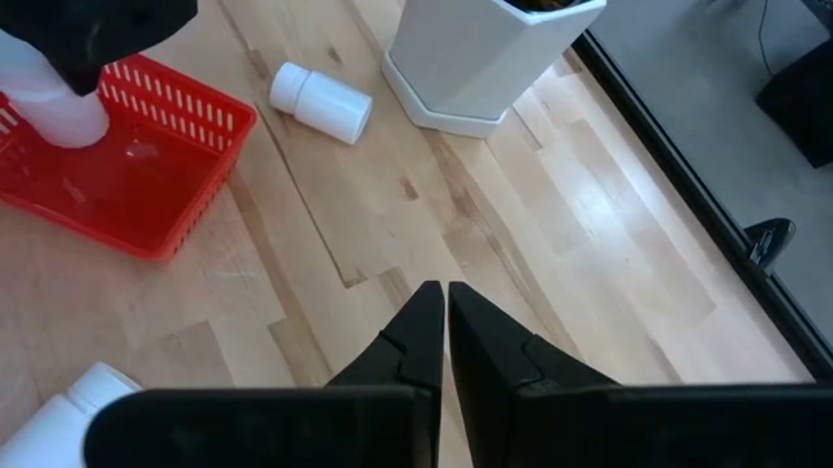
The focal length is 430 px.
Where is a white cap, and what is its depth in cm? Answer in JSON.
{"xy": [328, 105], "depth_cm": 31.2}
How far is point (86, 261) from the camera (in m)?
0.257
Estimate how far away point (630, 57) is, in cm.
207.4
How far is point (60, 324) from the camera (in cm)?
24.1
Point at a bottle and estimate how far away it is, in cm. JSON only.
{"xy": [68, 117], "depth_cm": 25.2}
